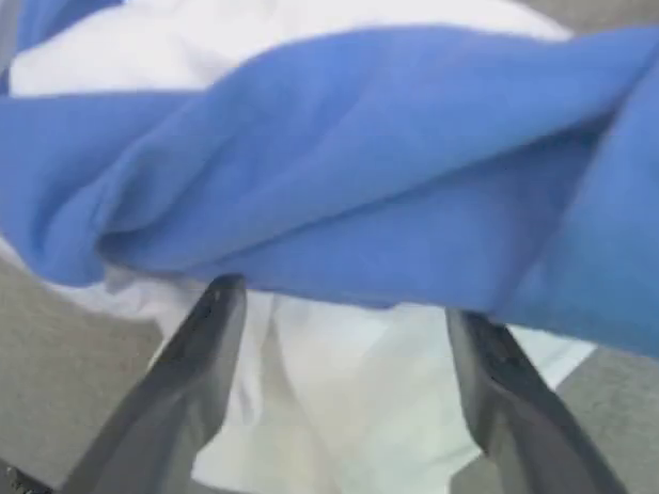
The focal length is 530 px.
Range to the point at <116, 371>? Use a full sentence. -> From where the picture was taken, the point at <116, 371> is about 6.9 inches away.
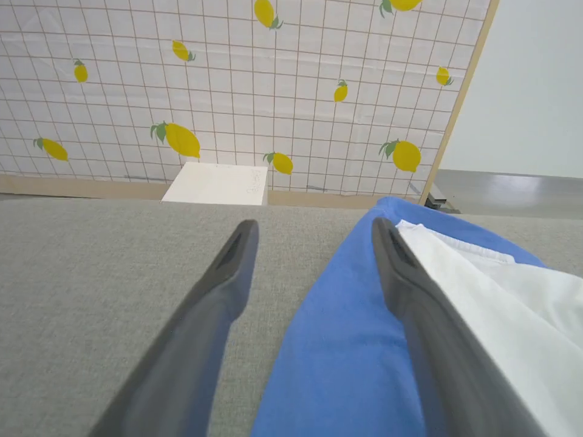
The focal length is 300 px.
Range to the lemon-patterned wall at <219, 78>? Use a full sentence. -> From where the picture was taken, the lemon-patterned wall at <219, 78> is about 26.3 inches away.
